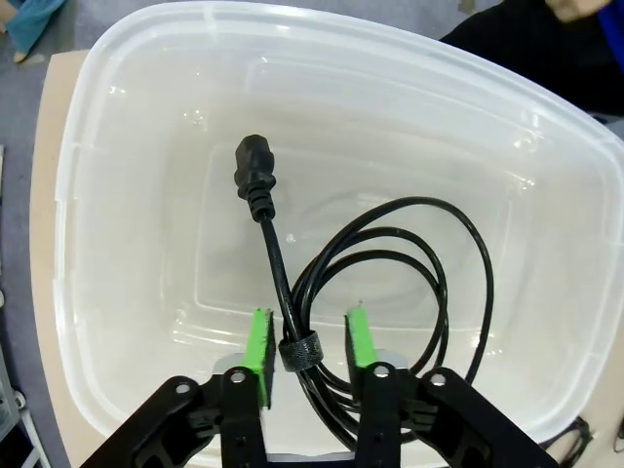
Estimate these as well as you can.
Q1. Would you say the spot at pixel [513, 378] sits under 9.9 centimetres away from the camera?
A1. No

